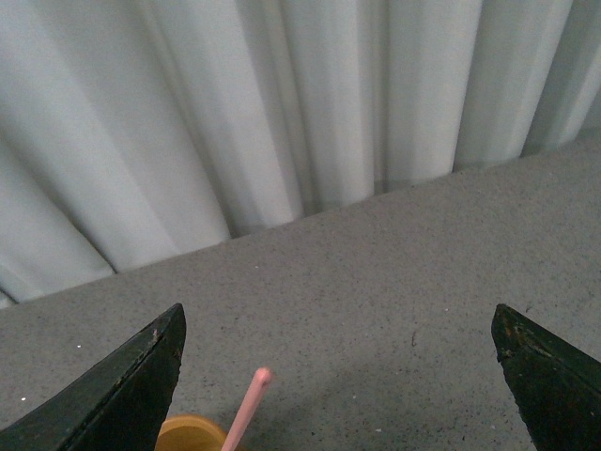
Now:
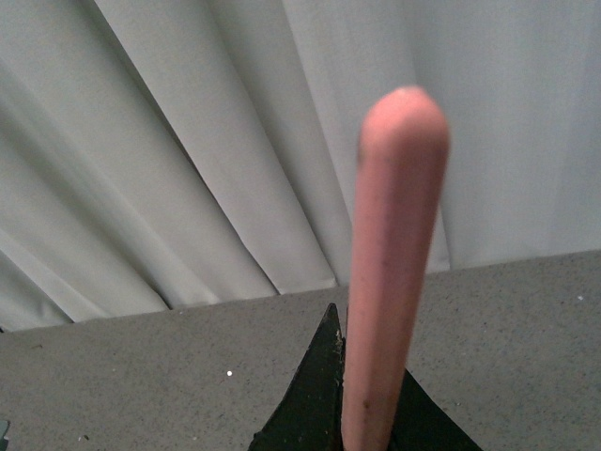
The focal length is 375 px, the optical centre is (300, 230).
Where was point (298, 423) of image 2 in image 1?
on the gripper
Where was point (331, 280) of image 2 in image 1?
[0, 301]
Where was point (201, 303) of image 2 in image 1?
out of view
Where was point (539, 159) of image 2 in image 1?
[124, 184]
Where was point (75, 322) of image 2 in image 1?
out of view
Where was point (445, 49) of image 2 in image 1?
[1, 100]
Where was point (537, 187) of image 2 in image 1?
[138, 204]
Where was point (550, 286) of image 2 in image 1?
[173, 278]
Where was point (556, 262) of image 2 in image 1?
[184, 259]
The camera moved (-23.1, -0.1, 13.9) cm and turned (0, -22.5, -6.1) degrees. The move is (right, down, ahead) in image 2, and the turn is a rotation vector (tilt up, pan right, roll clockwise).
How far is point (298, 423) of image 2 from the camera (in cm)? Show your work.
In image 1: it moves with the camera, so can't triangulate
Estimated depth ≈ 6.0 cm
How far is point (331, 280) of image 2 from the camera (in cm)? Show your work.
In image 1: (0, 301)
Lens distortion: small
Corrected for the turn = (0, 301) rotated by (0, 22.5, 6.1) degrees = (187, 268)
Shift in x = 187 − 331 = -144 px
Pixels from centre = 187 − 300 = -113 px
Depth = (focal length × move right − pixels from centre × move ahead) ÷ shift = (375 × (-23.1) − (-113) × 13.9) ÷ (-144) = (-8662.5 − (-1570.7)) ÷ (-144) = -7091.8 ÷ (-144) = 49.2 cm
